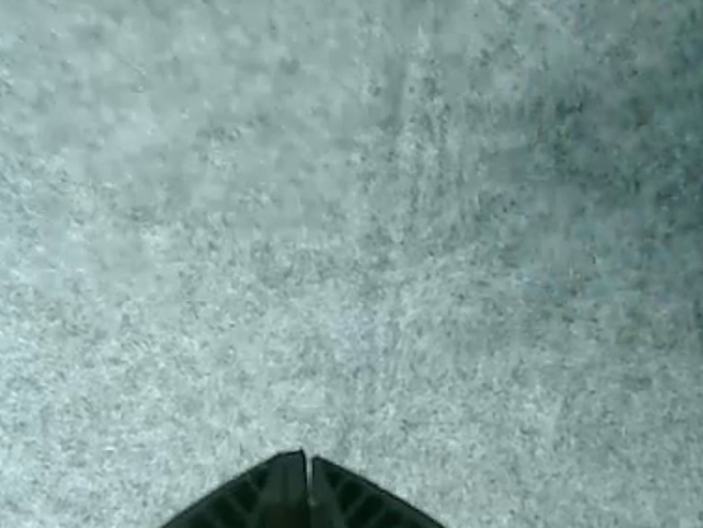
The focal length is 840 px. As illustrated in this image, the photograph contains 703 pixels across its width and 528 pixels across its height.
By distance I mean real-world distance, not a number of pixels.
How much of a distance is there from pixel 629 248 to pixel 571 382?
37mm

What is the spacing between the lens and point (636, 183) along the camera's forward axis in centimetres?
21.1

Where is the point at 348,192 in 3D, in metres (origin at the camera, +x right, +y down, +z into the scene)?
(-0.001, -0.018, 0.220)

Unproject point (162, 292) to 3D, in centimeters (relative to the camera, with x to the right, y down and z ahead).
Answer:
(-5.1, 0.8, 22.9)

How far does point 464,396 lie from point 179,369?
78 mm

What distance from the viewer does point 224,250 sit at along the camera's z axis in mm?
225

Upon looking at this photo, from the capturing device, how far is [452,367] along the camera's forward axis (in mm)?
219

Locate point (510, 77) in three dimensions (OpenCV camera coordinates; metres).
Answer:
(0.039, -0.046, 0.213)

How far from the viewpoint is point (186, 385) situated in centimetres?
23.0

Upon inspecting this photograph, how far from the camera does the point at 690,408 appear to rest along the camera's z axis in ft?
0.701

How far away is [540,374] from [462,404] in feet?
0.071

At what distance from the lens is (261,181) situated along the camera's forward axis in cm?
22.3

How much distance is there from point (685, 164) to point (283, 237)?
102 mm

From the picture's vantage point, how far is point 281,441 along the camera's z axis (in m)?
0.228

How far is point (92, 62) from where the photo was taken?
0.225 m

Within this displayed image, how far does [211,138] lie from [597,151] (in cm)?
9.9

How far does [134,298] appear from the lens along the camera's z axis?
0.754 feet

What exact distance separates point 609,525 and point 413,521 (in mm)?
125
